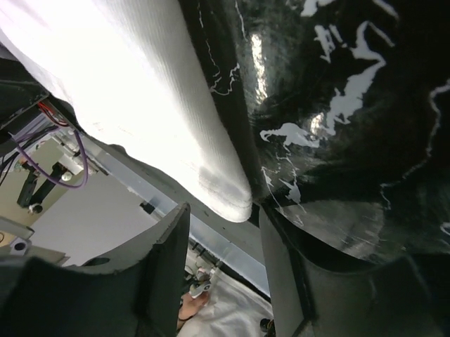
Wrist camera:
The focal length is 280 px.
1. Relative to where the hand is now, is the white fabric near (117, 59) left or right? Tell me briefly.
Measured against the claw, the white fabric near (117, 59) lies left.
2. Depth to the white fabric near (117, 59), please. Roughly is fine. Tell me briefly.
From the lens, the white fabric near (117, 59) is about 9 centimetres away.
